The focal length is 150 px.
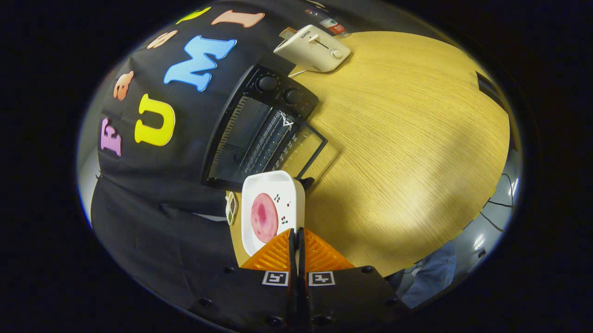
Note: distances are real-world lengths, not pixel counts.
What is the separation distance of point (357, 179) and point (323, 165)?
0.257 ft

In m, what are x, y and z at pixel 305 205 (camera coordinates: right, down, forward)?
(0.010, 0.076, 0.268)

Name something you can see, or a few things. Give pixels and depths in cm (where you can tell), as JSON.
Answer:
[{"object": "white toaster", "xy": [315, 48]}, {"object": "white plate", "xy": [289, 189]}, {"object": "wooden table", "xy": [407, 148], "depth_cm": 14.9}, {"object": "pink food slice", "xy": [264, 217]}]

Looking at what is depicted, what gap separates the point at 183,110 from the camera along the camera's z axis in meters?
0.514

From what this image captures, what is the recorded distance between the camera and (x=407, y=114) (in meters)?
0.154

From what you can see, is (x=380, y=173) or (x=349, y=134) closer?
(x=380, y=173)

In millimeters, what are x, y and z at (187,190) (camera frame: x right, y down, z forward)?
(-762, 164, 777)

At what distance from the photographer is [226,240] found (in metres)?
0.674

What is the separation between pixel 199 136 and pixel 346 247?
0.830 meters

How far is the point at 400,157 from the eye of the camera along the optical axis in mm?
155

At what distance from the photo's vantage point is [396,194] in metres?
0.147

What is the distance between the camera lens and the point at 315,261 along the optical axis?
0.271 ft

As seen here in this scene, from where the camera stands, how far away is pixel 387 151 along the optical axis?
0.571 ft

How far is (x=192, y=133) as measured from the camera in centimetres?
61.3

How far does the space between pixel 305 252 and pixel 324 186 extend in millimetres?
161

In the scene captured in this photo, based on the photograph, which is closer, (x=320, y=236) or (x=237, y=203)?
(x=320, y=236)

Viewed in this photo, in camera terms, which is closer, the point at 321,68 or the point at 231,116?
the point at 231,116

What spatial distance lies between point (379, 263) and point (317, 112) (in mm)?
351
